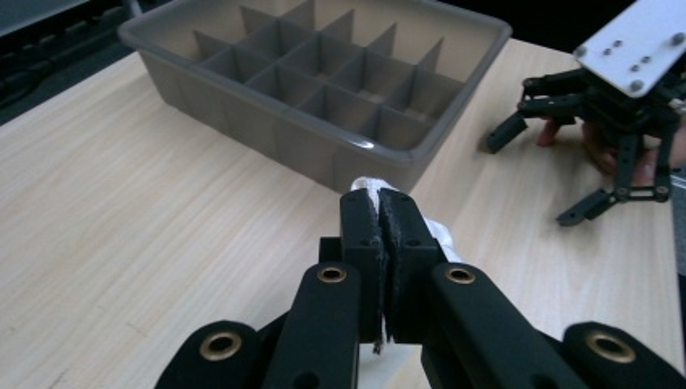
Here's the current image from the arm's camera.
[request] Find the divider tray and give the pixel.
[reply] (267, 122)
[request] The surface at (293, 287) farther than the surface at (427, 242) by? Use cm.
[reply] I'd say 17.4 centimeters.
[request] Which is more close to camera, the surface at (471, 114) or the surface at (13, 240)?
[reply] The surface at (13, 240) is closer.
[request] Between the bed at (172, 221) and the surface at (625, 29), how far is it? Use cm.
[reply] I can't tell, because I don't see any bed.
